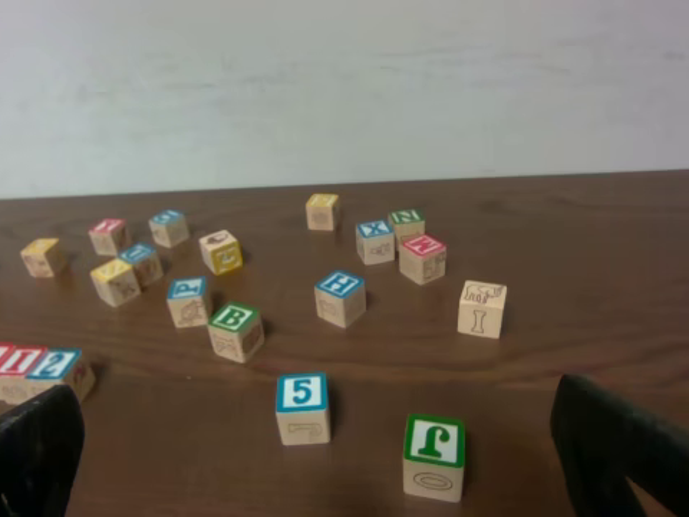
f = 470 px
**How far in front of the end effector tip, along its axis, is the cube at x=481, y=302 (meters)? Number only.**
0.217

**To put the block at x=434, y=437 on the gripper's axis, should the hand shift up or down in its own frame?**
down

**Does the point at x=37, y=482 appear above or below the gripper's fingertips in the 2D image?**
below

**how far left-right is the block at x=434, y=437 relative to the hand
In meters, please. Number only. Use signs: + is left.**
-0.066

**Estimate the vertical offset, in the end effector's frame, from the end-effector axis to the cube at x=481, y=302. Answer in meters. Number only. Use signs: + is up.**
-0.096

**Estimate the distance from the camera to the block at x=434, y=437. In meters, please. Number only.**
0.243

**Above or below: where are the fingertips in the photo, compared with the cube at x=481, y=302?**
below

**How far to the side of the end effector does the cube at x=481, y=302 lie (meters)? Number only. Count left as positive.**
-0.123

